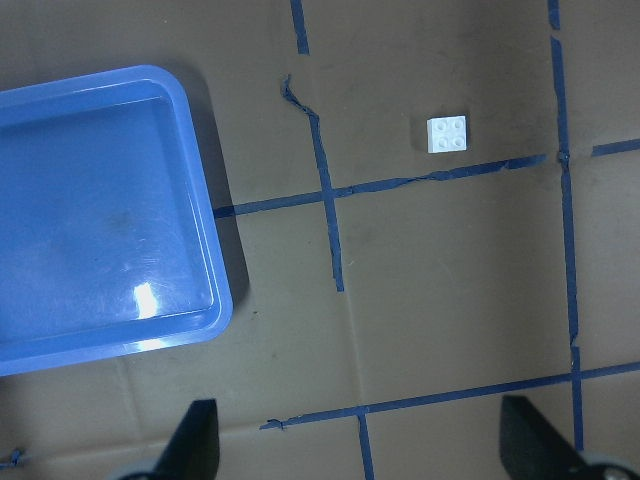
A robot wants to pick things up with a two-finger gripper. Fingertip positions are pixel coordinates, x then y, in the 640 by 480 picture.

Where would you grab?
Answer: [[416, 138], [472, 132]]

